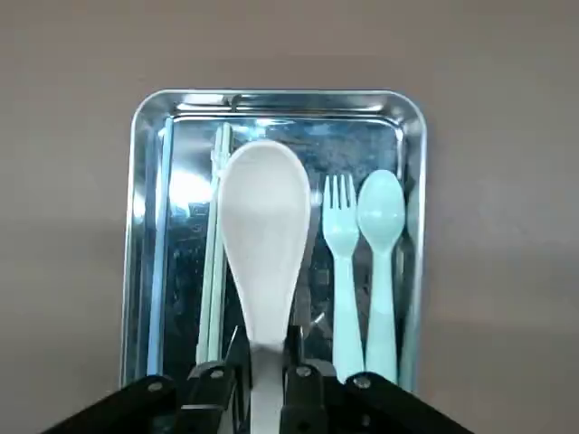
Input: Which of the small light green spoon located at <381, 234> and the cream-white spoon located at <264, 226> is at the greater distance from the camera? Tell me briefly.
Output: That's the small light green spoon.
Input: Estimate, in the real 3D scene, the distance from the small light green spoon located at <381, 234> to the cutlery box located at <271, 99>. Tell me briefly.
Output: About 120 mm apart.
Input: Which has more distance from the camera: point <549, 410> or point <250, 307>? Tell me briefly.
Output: That would be point <549, 410>.
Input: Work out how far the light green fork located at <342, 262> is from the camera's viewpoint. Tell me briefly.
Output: About 243 mm.
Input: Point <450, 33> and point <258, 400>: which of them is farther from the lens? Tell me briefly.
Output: Point <450, 33> sits farther back.
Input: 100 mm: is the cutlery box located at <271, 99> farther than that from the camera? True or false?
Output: True
